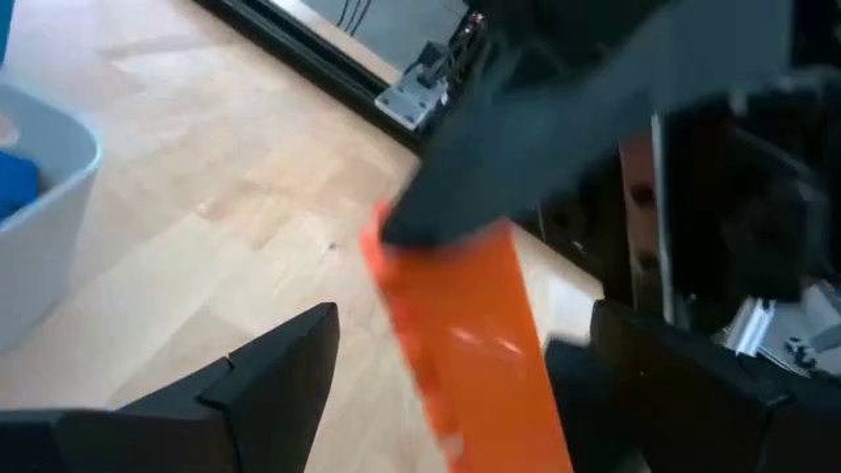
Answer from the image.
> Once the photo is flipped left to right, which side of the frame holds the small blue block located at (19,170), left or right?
right
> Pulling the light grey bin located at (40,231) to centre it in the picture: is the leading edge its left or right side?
right
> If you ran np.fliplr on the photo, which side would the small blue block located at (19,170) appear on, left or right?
right
